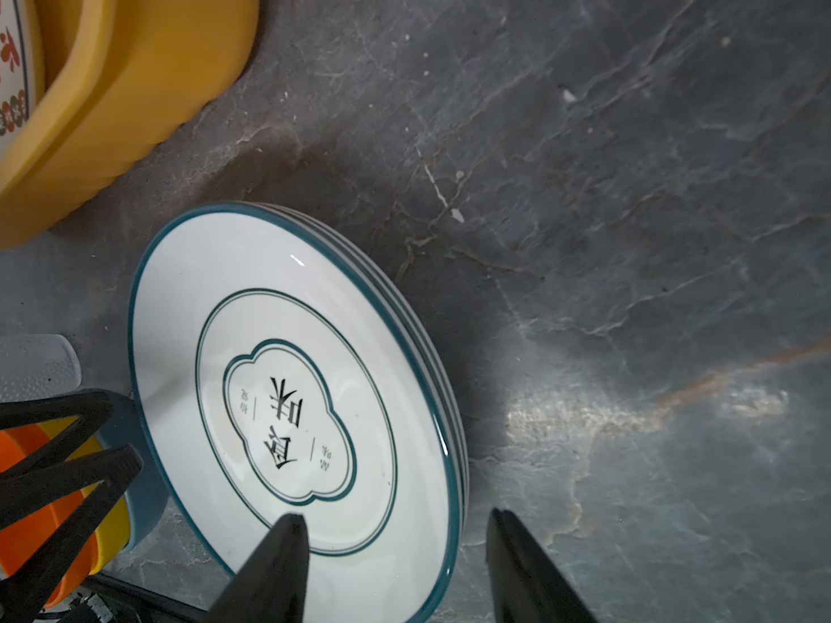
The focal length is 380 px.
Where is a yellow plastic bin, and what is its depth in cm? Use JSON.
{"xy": [145, 42], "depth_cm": 11.9}
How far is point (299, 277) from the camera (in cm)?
15.2
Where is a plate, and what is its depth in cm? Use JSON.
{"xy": [289, 402], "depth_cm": 19.1}
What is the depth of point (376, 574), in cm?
18.0
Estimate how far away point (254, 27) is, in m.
0.154
